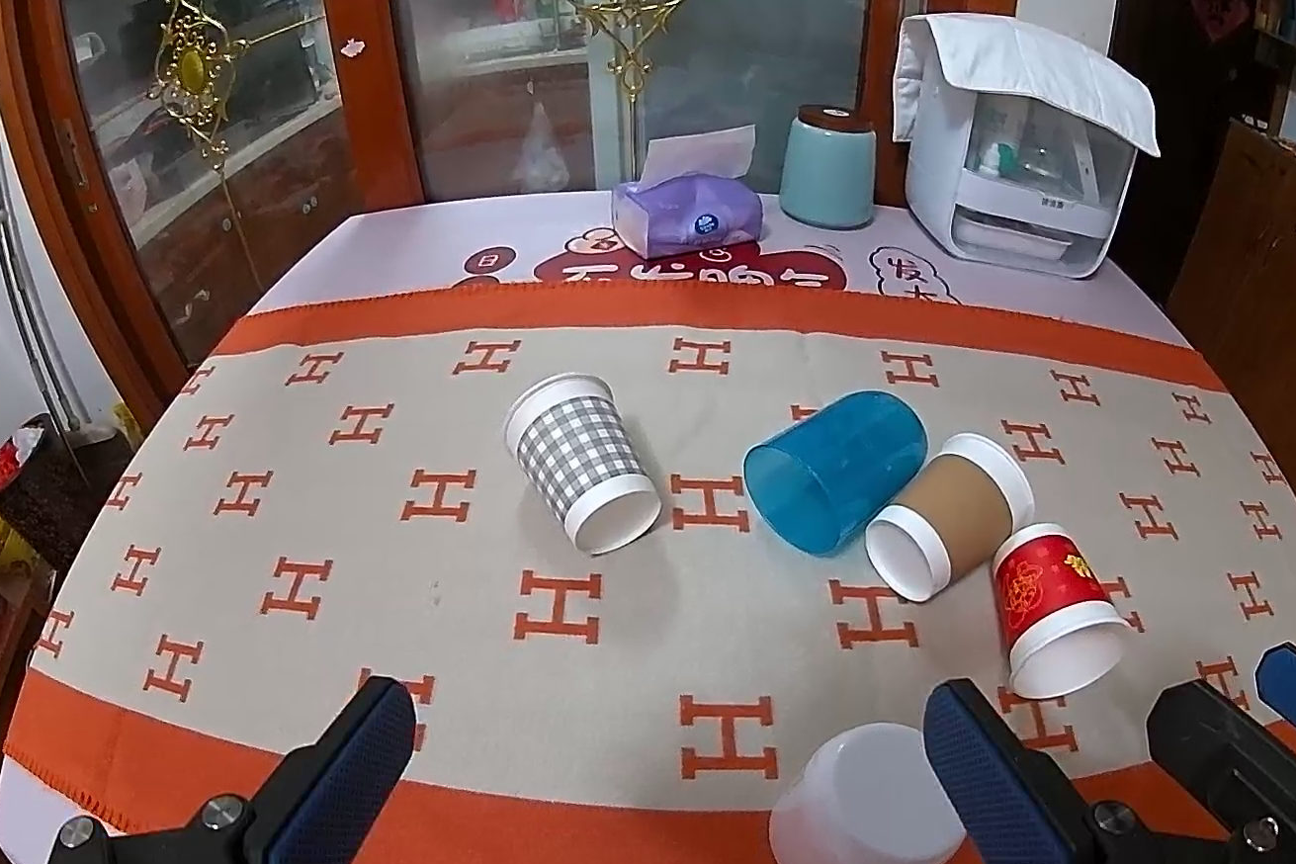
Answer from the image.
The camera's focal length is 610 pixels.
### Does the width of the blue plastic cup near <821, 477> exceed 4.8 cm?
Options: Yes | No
Yes

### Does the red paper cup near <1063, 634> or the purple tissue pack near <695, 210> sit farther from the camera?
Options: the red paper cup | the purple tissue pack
the purple tissue pack

